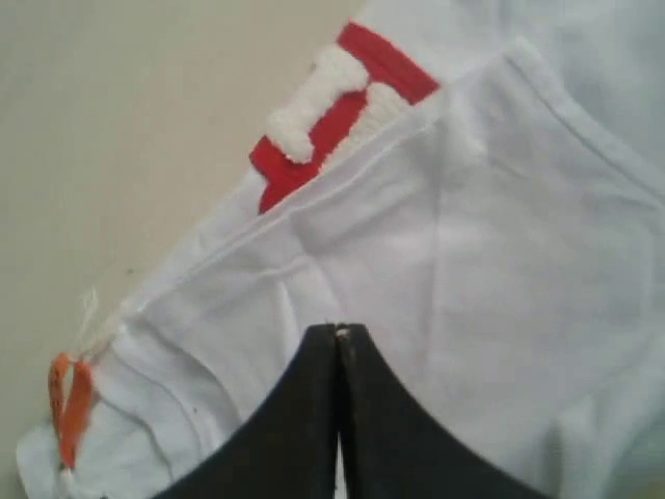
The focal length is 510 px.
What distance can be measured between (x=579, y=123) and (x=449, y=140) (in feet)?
0.15

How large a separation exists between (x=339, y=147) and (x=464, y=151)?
46 mm

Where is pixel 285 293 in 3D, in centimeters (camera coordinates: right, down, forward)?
(-1.9, 2.8, 21.1)

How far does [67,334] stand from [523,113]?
0.775 feet

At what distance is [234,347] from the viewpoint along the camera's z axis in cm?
23.1

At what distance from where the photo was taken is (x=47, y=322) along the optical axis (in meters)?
0.27

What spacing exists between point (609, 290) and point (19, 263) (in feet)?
0.92

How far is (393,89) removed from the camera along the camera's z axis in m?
0.18

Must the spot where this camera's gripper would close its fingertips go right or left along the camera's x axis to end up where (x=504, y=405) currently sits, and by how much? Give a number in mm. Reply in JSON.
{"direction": "right", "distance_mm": 60}

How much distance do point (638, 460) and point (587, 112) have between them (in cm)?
11.7

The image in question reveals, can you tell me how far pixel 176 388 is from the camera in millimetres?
240

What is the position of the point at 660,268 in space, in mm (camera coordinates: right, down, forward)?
(110, 14, 172)

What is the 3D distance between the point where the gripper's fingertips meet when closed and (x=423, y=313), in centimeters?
8.0

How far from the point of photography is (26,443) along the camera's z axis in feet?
0.85

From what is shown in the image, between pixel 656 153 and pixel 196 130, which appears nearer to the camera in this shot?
pixel 656 153

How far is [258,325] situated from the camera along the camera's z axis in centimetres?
22.7

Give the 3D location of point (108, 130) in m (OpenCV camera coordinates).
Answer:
(-0.116, -0.050, 0.269)

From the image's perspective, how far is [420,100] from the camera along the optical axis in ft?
0.61

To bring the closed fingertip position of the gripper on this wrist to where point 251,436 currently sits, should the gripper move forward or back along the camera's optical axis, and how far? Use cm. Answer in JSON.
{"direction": "back", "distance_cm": 4.6}

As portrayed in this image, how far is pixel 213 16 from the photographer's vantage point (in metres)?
0.26

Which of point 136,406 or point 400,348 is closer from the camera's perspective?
point 400,348

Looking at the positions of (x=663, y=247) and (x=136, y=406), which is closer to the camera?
(x=663, y=247)

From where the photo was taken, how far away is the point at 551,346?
180 millimetres

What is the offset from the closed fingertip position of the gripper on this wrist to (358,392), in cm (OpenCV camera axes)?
(0.3, -0.4, -3.4)

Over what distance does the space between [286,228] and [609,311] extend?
4.63 inches
